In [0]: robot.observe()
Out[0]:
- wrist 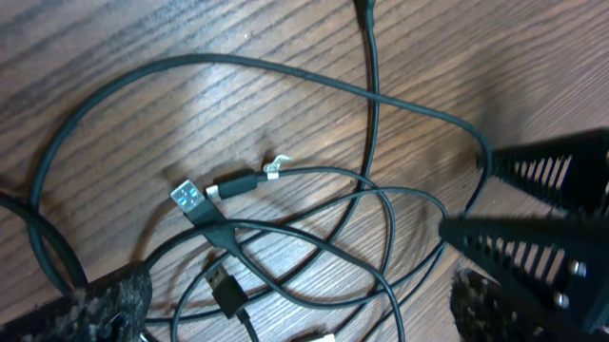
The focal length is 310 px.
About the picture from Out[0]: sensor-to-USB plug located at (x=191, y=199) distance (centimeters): 15.1
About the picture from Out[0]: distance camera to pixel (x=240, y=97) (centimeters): 16.0
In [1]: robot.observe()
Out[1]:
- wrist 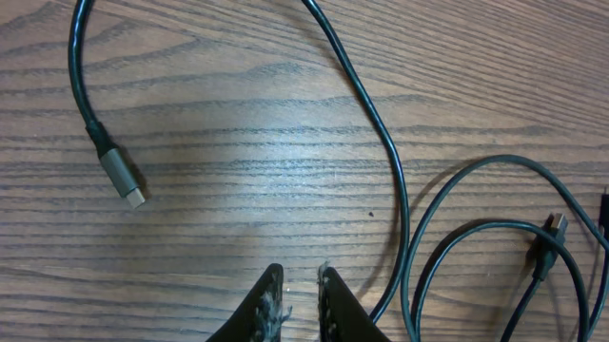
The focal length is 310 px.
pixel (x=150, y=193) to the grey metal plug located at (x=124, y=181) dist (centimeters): 1.5
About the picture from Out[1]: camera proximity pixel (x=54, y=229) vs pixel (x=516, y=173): pixel (x=54, y=229)
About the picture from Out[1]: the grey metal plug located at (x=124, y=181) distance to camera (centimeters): 13.9
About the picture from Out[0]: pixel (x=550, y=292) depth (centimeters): 15.7
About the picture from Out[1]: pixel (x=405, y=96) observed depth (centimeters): 18.8
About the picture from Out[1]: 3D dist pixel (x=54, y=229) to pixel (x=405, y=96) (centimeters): 19.7
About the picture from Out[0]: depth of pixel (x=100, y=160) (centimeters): 14.1
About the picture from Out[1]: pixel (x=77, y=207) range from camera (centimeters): 14.2
